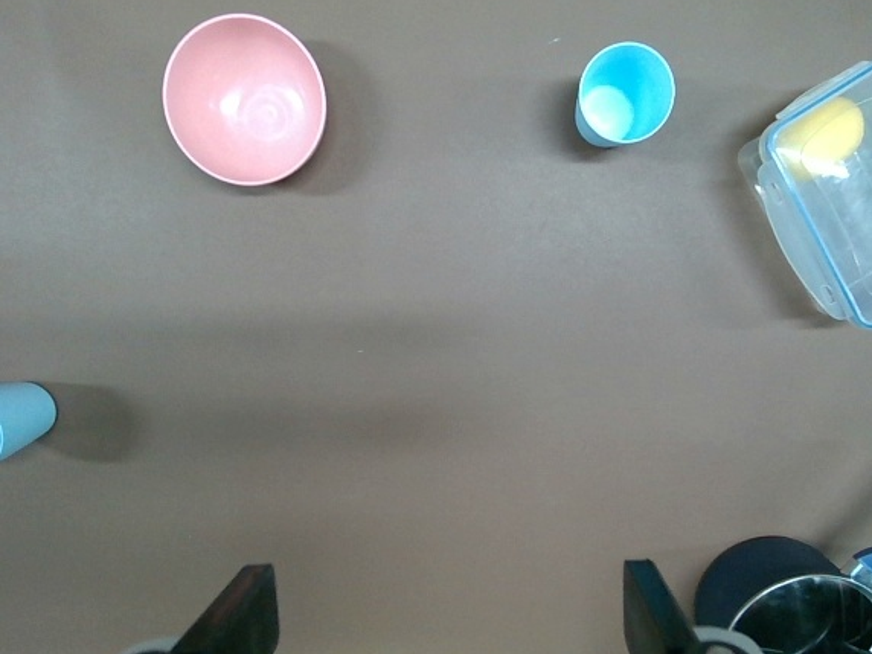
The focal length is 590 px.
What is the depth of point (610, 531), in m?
0.61
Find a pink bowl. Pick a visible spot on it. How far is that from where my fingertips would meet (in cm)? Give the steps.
Where the fingertips would meet: at (452, 569), depth ≈ 16.4 cm
Pink bowl: at (241, 84), depth ≈ 51.5 cm
Ahead = object depth − fingertip depth = 51.5 − 16.4 = 35.1 cm
Right of the fingertips ≈ -20.9 cm
Down from the fingertips ≈ -29.7 cm
Distance = √(ahead² + right² + down²) = √(35.1² + (-20.9)² + (-29.7)²) = 50.5 cm
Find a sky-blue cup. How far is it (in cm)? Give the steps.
Position in the image: (625, 101)
Edge pixels: (625, 43), (625, 144)
Apparent size = 144 − 43 = 101 px
True size ≈ 8.7 cm
Distance from the camera = focal length × true size / apparent size = 590 × 8.7 / 101 = 50.8 cm
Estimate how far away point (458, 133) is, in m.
0.54
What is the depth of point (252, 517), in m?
0.60
